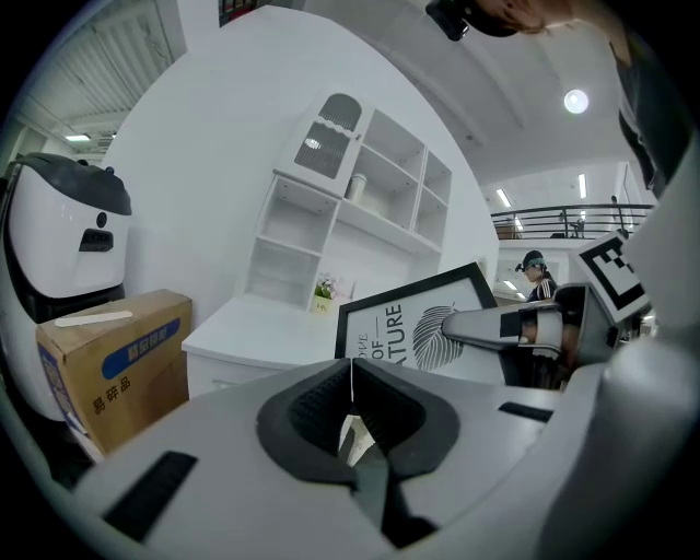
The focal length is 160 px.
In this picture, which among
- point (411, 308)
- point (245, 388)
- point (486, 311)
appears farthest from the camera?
point (411, 308)

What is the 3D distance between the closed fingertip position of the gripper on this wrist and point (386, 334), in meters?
0.091

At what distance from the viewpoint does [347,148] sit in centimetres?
61.5

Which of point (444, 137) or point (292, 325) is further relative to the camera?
point (444, 137)

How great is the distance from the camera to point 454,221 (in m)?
1.306

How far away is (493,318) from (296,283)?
32.33 inches

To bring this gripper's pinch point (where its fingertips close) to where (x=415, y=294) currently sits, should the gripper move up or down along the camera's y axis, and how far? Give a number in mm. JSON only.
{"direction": "up", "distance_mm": 35}

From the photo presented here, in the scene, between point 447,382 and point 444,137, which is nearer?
point 447,382

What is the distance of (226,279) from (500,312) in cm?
92.2

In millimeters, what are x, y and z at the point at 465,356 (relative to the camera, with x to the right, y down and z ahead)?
(105, 69, 124)

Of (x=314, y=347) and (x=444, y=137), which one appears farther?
(x=444, y=137)

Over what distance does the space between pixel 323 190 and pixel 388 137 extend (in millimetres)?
666

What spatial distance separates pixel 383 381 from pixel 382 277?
99.5 cm

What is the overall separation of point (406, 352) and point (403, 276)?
100.9cm

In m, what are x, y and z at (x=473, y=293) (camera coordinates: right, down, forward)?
(0.132, 0.015, 0.152)

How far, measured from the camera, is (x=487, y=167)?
2.981 meters

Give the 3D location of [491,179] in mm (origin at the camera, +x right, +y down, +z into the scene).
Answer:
(3569, -2517, 2998)

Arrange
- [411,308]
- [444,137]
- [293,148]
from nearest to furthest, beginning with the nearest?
[411,308]
[293,148]
[444,137]

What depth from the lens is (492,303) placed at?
0.136 meters

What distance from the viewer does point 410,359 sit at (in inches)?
6.14

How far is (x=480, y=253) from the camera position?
156.0cm

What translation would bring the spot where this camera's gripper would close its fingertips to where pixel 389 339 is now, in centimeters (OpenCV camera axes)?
(4.0, 1.7, 7.5)

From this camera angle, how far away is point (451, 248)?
130.4 cm

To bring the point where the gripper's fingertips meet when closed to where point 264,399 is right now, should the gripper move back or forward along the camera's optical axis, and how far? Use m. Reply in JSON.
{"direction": "back", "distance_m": 0.054}

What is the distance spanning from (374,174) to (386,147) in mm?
282

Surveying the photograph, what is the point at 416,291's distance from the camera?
0.640 feet

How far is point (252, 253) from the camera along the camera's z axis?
0.540 m
